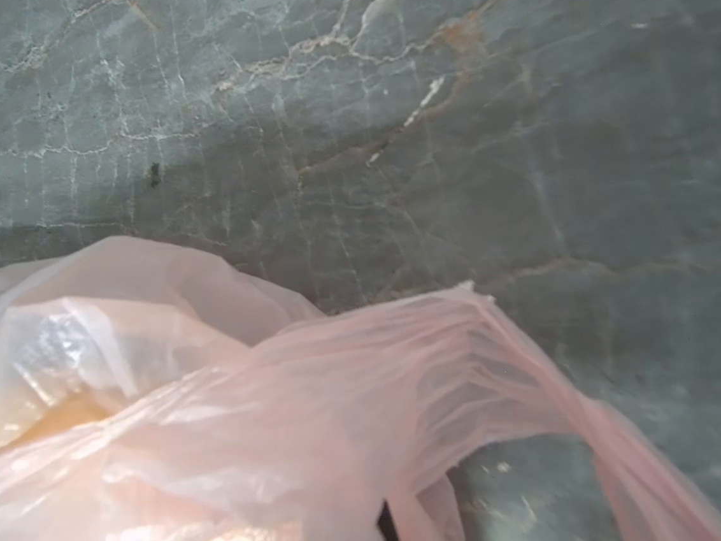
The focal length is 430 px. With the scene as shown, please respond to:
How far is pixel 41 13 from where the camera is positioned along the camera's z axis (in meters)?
0.191

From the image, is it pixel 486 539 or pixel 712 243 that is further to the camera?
pixel 486 539

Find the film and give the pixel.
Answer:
(171, 431)

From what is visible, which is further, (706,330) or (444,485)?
(444,485)

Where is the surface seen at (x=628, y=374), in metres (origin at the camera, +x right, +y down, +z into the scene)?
(0.075, 0.027, 0.121)

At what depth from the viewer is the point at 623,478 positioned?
12.2cm

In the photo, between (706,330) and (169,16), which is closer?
(706,330)

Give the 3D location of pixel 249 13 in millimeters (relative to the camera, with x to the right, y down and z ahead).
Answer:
(-41, -90, 155)

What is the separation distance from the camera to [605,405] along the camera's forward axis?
0.404 ft

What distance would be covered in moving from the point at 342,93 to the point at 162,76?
0.079m

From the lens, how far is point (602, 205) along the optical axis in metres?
0.121

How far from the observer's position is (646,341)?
0.391 feet

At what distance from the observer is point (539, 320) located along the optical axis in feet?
0.419

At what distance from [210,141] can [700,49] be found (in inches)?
6.19

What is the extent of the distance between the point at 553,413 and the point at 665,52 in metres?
0.099

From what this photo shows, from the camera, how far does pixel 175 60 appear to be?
0.167 m

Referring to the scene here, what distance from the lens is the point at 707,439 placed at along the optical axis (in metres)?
0.116

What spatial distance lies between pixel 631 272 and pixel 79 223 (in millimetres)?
211
